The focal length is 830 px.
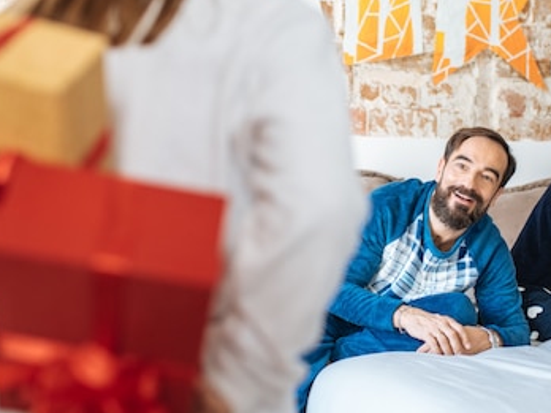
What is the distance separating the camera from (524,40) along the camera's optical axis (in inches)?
115

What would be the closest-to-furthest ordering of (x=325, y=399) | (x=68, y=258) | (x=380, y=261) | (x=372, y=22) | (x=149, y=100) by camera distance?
(x=68, y=258)
(x=149, y=100)
(x=325, y=399)
(x=380, y=261)
(x=372, y=22)

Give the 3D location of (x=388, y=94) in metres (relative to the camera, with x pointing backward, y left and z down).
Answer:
(-2.81, -0.39, -0.38)

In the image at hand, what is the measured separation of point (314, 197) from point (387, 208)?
1.57 metres

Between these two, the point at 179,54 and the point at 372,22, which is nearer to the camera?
the point at 179,54

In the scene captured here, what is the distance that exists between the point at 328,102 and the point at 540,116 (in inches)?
96.7

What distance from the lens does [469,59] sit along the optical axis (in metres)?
2.87

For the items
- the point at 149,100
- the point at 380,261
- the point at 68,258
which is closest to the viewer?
the point at 68,258

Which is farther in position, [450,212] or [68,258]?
[450,212]

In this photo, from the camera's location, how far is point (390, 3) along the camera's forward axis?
9.15 ft

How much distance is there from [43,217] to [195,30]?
0.22 meters

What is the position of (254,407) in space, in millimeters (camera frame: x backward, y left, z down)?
(-709, 18, 171)

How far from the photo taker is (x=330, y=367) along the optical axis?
6.21 feet

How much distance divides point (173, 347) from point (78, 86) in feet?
0.68

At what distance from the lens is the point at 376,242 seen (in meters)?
2.17

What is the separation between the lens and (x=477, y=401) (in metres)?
1.48

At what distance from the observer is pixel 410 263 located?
2.16 meters

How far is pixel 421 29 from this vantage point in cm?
282

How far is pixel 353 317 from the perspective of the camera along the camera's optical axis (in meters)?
2.06

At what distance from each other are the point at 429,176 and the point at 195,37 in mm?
2207

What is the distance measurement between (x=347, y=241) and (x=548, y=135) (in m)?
2.48

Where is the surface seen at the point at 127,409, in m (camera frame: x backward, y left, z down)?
(-0.62, 0.11, 0.15)
